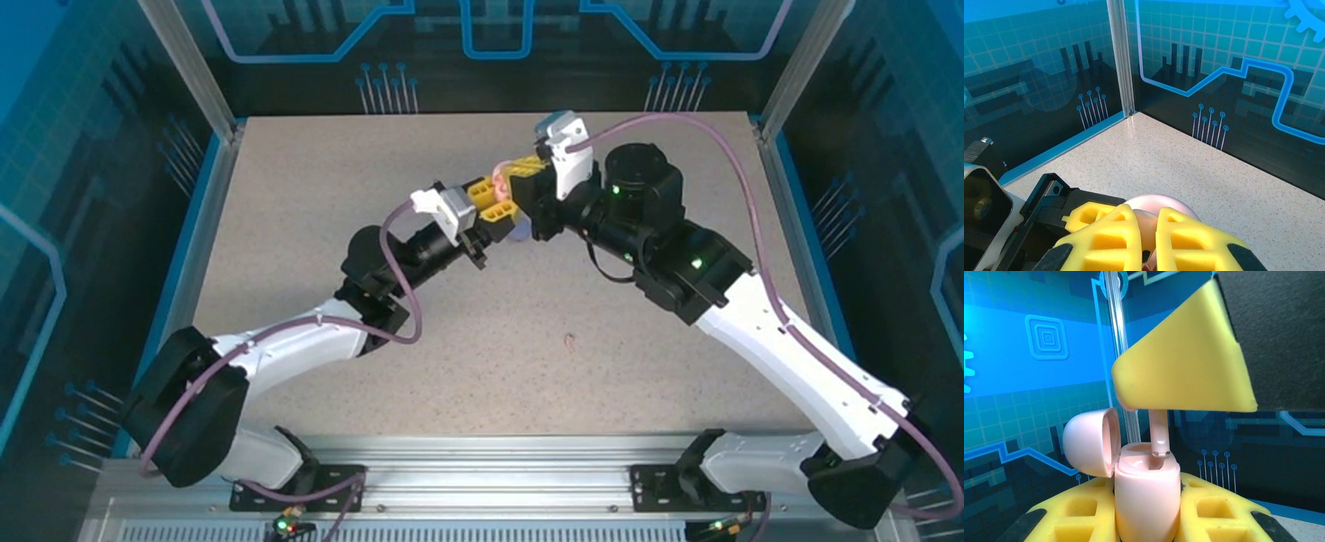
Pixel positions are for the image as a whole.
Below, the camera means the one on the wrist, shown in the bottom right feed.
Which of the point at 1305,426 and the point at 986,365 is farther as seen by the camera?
the point at 1305,426

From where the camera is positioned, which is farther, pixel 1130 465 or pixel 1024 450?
pixel 1024 450

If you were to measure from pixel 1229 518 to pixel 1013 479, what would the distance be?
0.57m

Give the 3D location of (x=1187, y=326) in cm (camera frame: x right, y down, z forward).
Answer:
(1.1, -1.9, 5.4)

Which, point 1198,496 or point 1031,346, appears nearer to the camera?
point 1198,496

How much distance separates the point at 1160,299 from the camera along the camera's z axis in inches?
27.82

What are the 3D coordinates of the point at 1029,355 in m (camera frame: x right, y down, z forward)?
(-0.293, -0.127, 0.553)

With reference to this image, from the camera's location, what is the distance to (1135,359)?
0.06 m

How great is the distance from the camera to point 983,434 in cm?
46.8

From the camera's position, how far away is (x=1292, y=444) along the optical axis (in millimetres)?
573

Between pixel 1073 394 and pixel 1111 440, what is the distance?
2.022ft

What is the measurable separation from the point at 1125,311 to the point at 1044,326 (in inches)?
12.21

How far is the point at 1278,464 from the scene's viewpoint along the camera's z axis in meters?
0.60

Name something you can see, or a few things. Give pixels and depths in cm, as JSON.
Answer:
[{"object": "pink earbud", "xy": [1159, 435], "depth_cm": 7.3}, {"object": "pink charging case", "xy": [1147, 496], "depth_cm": 6.0}]

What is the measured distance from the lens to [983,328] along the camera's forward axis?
1.554 feet

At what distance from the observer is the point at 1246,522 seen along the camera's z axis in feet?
0.19

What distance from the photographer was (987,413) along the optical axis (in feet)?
1.56

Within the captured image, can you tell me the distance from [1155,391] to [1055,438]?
23.84 inches
